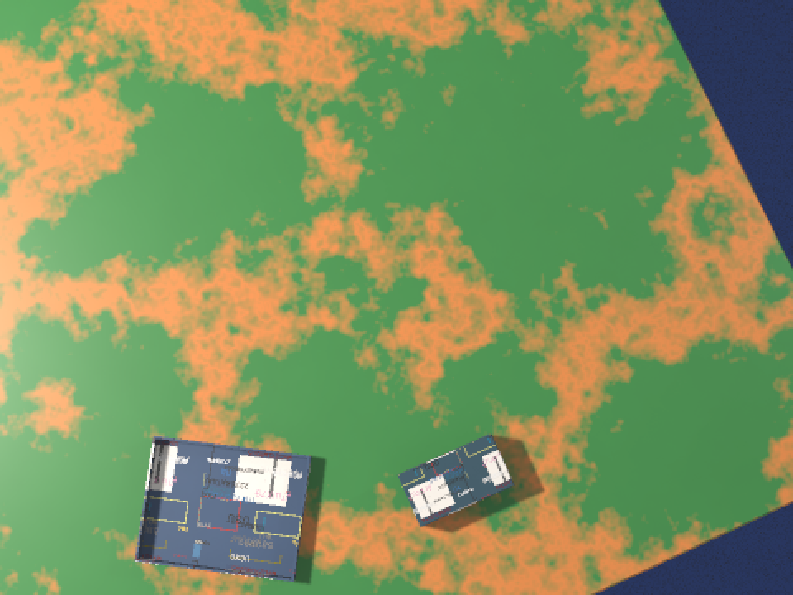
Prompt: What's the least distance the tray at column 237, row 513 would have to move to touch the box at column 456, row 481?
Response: 7.5 cm

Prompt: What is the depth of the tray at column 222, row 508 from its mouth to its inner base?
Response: 1.2 cm

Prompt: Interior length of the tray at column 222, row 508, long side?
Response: 13.0 cm

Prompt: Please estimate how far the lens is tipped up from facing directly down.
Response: 9°

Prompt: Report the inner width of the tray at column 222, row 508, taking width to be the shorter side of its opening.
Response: 10.2 cm

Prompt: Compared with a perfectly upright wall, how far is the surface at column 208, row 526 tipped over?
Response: 90°

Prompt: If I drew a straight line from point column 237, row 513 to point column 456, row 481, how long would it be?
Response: 19.0 cm

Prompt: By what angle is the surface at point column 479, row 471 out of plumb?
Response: 90°

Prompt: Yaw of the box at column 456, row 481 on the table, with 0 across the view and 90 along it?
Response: 24°

